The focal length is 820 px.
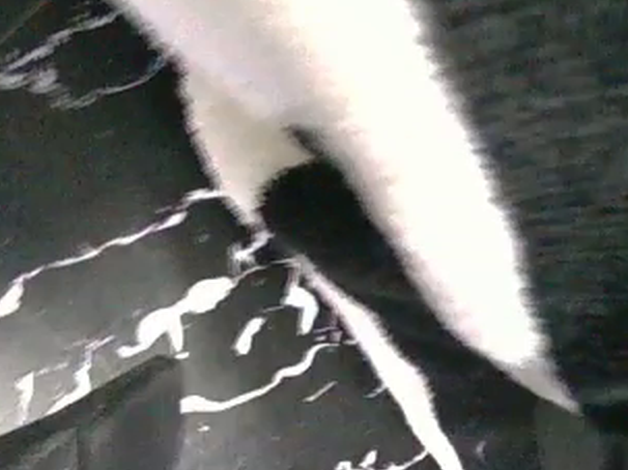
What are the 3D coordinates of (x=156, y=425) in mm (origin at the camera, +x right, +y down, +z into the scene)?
(-26, 32, 138)

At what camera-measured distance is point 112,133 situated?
7.88 inches

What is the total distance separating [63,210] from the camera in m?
0.195

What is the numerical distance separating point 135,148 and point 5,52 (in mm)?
36

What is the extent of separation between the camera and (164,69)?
207 millimetres

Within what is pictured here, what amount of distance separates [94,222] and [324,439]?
0.106 m

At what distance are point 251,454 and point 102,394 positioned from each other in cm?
12.5

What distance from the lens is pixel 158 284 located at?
213 millimetres

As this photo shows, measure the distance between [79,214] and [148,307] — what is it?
0.030 metres

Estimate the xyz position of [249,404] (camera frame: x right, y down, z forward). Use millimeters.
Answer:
(-18, 49, 238)

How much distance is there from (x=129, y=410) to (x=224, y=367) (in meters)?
0.108

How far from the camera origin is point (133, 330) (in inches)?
8.29

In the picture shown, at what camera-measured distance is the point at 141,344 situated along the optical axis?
212 mm

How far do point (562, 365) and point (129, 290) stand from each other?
131mm

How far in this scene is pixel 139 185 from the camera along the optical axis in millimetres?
206

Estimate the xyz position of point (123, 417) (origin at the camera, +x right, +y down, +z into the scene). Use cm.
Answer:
(-2.7, 2.6, 11.9)

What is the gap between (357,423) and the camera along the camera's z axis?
0.880 ft

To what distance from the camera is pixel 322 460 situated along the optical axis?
26.0 centimetres
